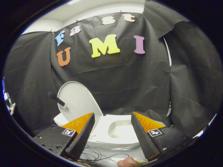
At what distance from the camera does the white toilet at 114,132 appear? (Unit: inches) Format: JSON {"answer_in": 18.5}
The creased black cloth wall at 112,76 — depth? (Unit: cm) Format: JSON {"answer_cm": 101.6}
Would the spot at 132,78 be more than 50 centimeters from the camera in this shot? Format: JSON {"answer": true}
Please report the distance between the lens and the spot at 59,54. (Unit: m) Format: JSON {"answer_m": 1.022}
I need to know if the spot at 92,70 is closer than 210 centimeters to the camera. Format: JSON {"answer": true}
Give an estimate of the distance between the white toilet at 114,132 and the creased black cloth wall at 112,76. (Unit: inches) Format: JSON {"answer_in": 30.5}
